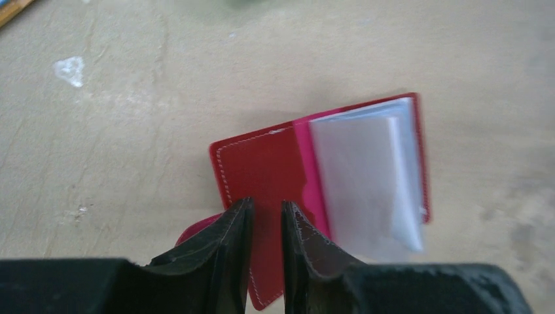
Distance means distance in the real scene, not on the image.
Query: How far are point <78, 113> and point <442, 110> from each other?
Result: about 25.4 centimetres
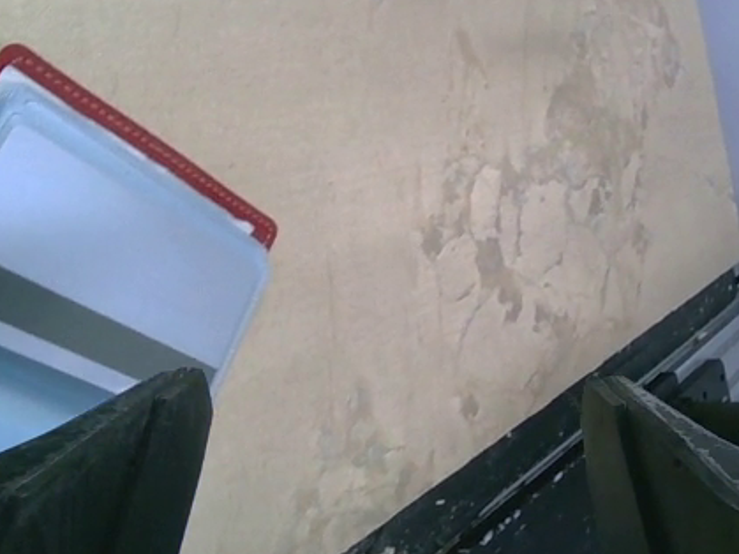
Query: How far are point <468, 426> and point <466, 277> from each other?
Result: about 7.1 centimetres
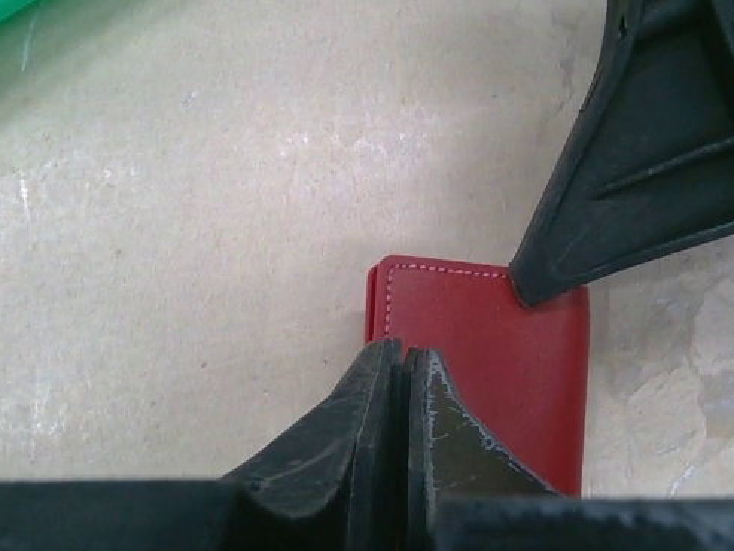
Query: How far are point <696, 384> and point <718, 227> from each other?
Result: about 10.1 centimetres
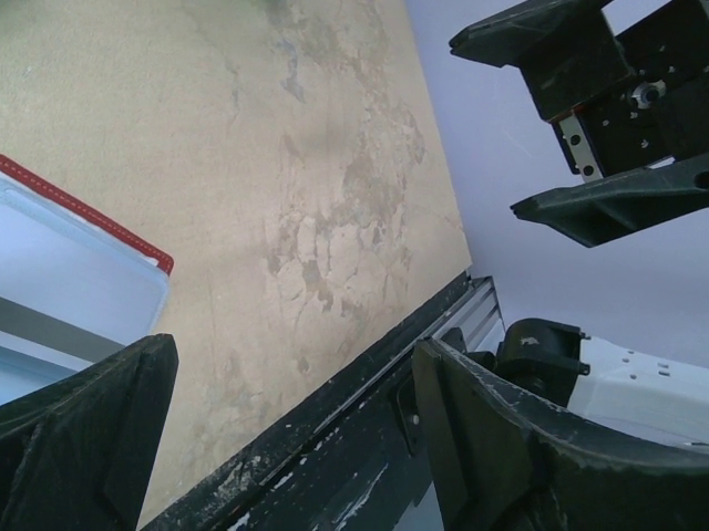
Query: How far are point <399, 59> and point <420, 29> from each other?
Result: about 13.2 centimetres
